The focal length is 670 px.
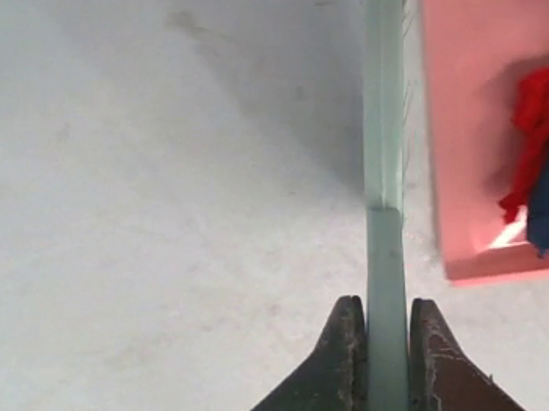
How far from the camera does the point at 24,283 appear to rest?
0.987 feet

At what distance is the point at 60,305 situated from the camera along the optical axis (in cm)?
30.4

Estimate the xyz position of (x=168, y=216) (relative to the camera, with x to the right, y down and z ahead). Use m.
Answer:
(-0.043, 0.005, 0.295)

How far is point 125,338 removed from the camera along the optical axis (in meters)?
0.309

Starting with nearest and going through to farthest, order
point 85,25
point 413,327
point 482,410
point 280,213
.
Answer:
point 482,410
point 413,327
point 85,25
point 280,213

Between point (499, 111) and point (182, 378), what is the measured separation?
0.186m

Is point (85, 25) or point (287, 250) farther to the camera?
point (287, 250)

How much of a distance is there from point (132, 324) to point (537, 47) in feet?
0.700

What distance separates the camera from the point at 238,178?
0.956 feet

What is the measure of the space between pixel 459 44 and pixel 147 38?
125 mm

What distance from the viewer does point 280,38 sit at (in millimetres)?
277

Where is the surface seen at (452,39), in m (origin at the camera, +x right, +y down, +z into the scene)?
(0.075, -0.070, 0.277)

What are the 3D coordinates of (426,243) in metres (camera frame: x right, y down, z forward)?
(0.069, 0.017, 0.301)

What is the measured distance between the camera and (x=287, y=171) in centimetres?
29.1

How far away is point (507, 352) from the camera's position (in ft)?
1.039

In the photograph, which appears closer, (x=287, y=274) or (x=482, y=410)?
(x=482, y=410)

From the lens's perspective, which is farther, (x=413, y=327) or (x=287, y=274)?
(x=287, y=274)

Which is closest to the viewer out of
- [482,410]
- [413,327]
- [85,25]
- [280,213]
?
[482,410]

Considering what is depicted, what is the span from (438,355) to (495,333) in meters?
0.233

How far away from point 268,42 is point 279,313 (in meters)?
0.118

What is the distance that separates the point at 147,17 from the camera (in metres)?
0.274

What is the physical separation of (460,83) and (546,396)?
0.550 feet

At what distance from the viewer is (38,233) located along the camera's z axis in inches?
11.64
